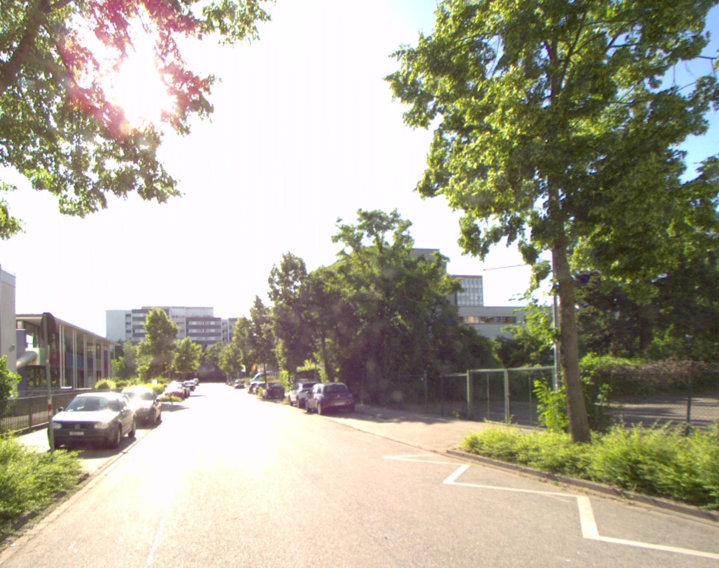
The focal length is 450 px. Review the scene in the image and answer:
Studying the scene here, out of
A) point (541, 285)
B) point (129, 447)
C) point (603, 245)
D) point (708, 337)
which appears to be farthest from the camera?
point (708, 337)

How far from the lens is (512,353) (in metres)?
33.6

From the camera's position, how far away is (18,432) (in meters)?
12.4

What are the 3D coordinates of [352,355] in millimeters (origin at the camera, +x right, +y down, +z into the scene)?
(-471, 4138, 25750)

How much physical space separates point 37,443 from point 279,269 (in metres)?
20.3

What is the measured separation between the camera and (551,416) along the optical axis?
39.4 feet

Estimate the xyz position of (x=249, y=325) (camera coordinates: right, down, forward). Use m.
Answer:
(-10.86, 3.98, 42.67)

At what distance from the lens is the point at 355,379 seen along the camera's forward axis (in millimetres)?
28028

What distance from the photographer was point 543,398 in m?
12.0

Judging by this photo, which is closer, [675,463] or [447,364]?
[675,463]

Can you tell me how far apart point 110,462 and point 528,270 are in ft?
32.6

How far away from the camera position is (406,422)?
648 inches

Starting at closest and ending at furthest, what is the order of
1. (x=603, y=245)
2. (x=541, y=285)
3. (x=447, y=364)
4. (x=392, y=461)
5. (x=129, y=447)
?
1. (x=603, y=245)
2. (x=392, y=461)
3. (x=541, y=285)
4. (x=129, y=447)
5. (x=447, y=364)

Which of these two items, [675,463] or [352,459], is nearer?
[675,463]

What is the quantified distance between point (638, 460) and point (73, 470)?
8.55m

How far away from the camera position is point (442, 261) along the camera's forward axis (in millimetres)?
28826

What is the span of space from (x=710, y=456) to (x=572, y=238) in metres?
3.12

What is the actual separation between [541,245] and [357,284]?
20703mm

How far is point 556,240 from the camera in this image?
6866 millimetres

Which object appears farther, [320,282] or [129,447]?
[320,282]

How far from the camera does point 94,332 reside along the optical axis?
4513cm

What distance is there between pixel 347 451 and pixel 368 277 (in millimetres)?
15983

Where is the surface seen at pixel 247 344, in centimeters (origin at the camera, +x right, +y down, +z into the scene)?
(-1137, 605, 4391)
